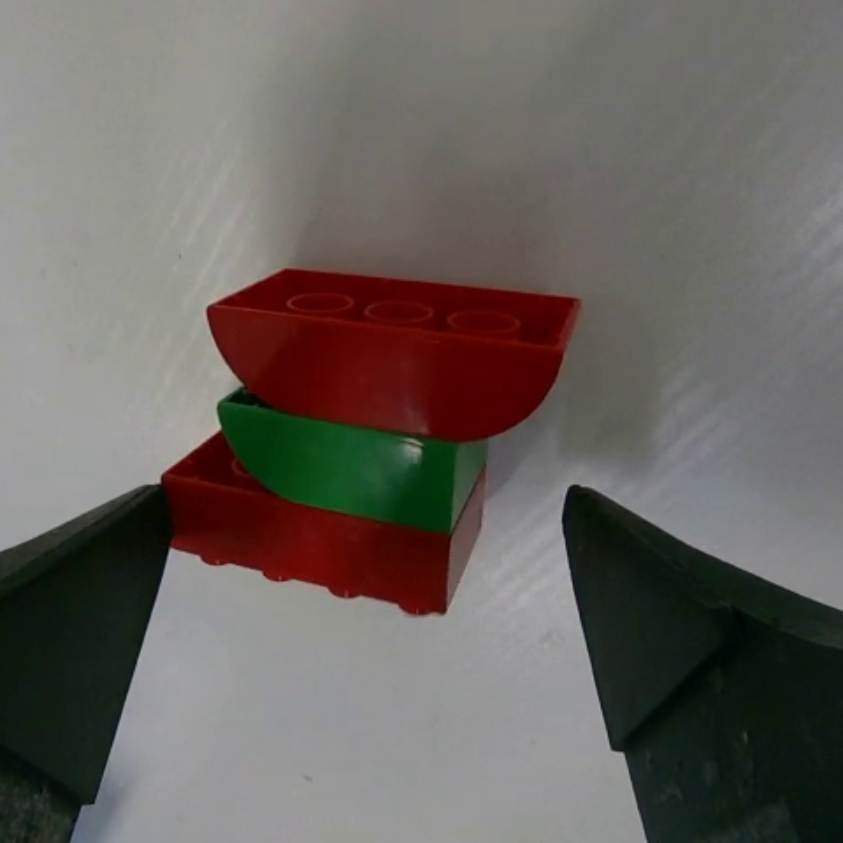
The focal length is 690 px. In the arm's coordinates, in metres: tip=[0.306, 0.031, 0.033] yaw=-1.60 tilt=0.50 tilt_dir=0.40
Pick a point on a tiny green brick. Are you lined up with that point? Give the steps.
Tiny green brick: pixel (397, 478)
Going straight down, the gripper lands at: (364, 505)
Offset right in the image ≈ 0.011 m
Offset up in the image ≈ 0.018 m
Image right, in the arm's axes = (cos(yaw), sin(yaw)) = (cos(-1.60), sin(-1.60)) = (-0.029, -1.000)
Image up, in the arm's axes = (-sin(yaw), cos(yaw)) = (1.000, -0.029)
Move = offset right × image right + offset up × image up = 0.011 × (-0.029, -1.000) + 0.018 × (1.000, -0.029) = (0.018, -0.012) m
Goal = tip + move = (0.306, 0.031) + (0.018, -0.012) = (0.324, 0.019) m
Distance to move = √(0.018² + (-0.012)²) = 0.022 m
Lined up (within 0.02 m)? 0.022 ≥ 0.02, so no
